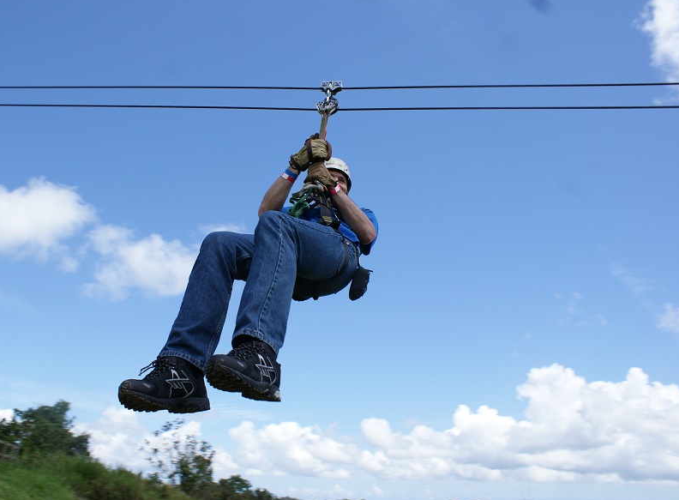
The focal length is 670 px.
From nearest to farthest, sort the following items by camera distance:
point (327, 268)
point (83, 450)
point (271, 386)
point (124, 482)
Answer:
point (271, 386)
point (327, 268)
point (124, 482)
point (83, 450)

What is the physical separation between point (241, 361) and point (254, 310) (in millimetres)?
311

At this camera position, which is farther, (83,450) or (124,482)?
(83,450)

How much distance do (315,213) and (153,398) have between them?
1.56m

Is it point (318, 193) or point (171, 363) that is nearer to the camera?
point (171, 363)

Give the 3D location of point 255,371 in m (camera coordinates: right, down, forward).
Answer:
(-0.40, 0.58, 3.18)

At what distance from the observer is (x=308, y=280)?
13.9 feet

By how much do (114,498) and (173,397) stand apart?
294 centimetres

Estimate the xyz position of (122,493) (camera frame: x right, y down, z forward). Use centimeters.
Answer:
(-193, 217, 597)

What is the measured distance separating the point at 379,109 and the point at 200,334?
3.23 meters

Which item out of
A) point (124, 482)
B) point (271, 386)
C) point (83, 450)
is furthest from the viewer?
point (83, 450)

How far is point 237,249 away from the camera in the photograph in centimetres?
391

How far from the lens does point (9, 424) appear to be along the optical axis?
8.55 metres

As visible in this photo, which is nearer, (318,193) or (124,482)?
(318,193)

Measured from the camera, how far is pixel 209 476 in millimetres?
8279

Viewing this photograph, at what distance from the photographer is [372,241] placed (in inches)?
172

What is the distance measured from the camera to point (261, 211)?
4657 mm

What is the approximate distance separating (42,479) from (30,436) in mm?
4081

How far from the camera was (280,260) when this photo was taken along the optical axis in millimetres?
3538

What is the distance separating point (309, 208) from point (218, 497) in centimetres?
515

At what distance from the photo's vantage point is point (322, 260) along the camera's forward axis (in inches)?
152

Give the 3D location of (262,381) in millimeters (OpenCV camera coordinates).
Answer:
(-369, 630, 3224)

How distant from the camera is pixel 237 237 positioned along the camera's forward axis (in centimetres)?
398
